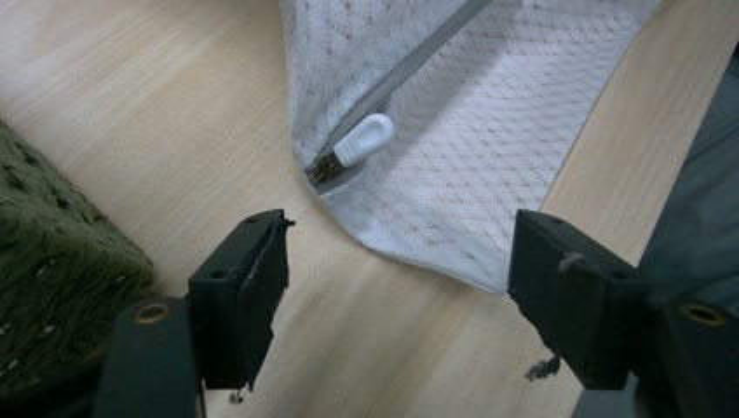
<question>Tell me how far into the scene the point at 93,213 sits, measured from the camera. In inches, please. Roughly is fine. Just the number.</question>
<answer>5</answer>
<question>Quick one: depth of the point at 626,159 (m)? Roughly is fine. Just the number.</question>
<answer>0.15</answer>
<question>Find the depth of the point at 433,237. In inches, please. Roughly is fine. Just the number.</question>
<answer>5</answer>
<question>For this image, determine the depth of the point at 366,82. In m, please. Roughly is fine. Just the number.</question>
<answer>0.12</answer>
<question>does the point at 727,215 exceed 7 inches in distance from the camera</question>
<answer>Yep</answer>
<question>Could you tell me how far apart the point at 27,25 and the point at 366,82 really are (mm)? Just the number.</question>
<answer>155</answer>
